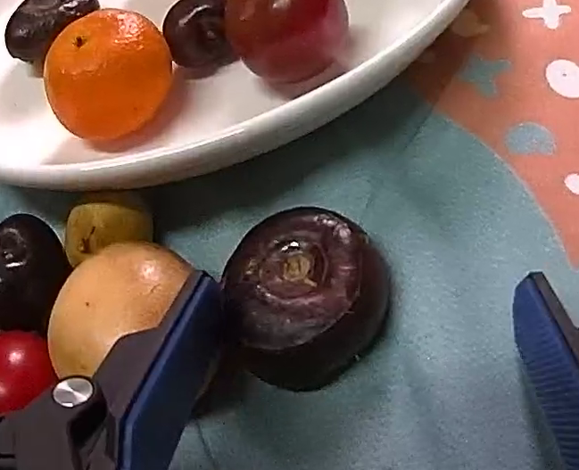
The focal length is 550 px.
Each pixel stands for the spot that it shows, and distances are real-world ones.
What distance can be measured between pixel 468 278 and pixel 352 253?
0.032 metres

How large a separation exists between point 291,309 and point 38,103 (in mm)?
152

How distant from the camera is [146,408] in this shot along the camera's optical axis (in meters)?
0.083

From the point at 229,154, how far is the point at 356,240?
0.039 m

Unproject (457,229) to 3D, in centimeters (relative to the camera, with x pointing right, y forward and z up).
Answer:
(4.4, 14.0, 0.1)

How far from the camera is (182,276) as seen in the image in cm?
12.8

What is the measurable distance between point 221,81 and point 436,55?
76mm

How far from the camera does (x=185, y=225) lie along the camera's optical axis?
164mm

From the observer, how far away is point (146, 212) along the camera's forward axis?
0.515 ft

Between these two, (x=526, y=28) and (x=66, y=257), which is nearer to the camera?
(x=66, y=257)

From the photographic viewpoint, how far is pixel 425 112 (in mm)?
164

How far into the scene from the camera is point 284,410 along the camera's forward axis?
128 millimetres

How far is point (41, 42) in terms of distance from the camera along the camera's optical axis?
0.203m

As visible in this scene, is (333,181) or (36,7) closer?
(333,181)

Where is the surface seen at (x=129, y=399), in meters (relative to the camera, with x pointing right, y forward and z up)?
(-0.026, 0.083, -0.027)

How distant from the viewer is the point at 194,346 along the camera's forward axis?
0.108 m

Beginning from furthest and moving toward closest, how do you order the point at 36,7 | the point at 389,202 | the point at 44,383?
the point at 36,7 → the point at 389,202 → the point at 44,383

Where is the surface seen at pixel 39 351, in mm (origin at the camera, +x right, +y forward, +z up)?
(-66, 133, -33)

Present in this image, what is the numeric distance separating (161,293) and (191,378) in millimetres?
25

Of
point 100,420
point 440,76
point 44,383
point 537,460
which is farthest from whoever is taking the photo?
point 440,76

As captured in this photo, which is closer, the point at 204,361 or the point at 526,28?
the point at 204,361

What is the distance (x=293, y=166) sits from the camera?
0.542ft

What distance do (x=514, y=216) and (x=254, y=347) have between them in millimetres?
75
